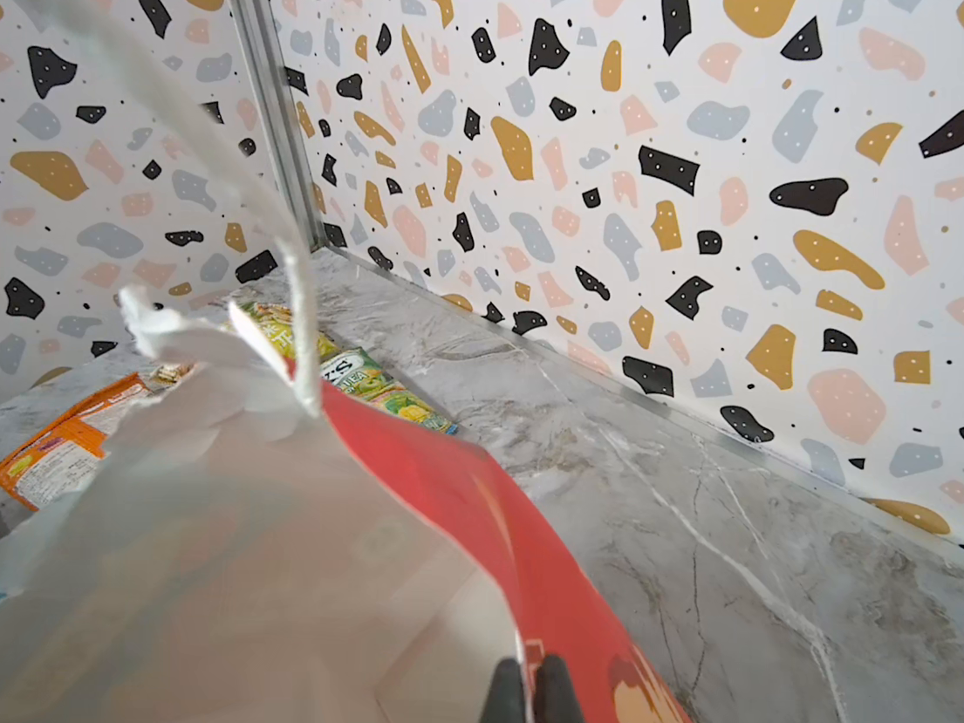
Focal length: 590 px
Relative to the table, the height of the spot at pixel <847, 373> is 7.9 centimeters.
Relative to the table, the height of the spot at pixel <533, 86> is 23.4 centimeters.
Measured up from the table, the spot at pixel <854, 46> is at 28.7 centimeters.
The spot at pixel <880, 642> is 0.0 centimeters above the table.
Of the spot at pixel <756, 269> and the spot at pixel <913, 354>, the spot at pixel <756, 269> is higher.
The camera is 36.9 centimeters above the table.
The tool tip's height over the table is 27.1 centimeters.
